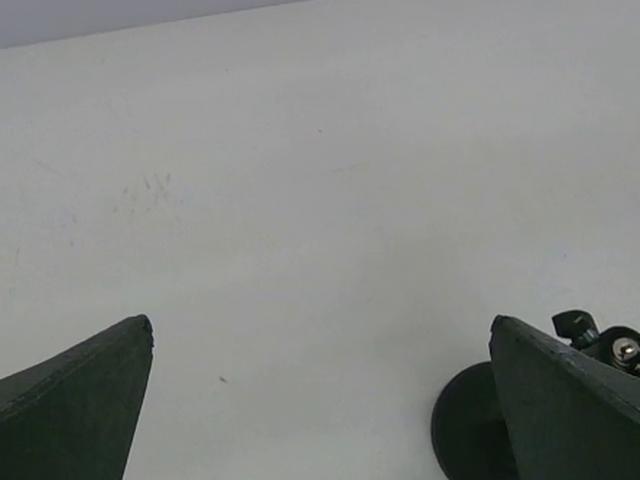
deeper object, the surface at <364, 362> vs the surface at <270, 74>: surface at <270, 74>
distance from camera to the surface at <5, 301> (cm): 46.6
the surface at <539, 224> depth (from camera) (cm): 52.1
